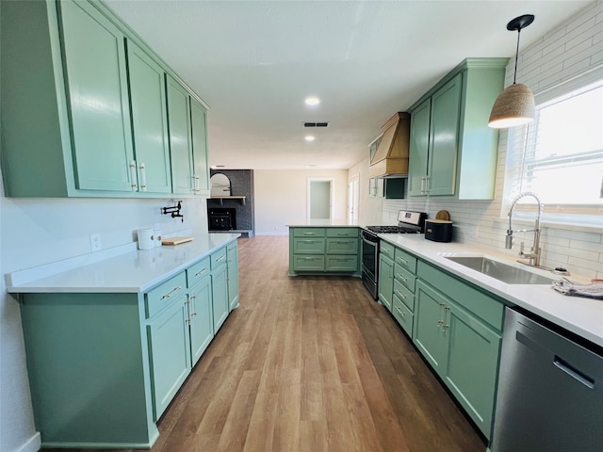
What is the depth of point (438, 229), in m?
2.482
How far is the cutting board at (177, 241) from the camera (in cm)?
232.2
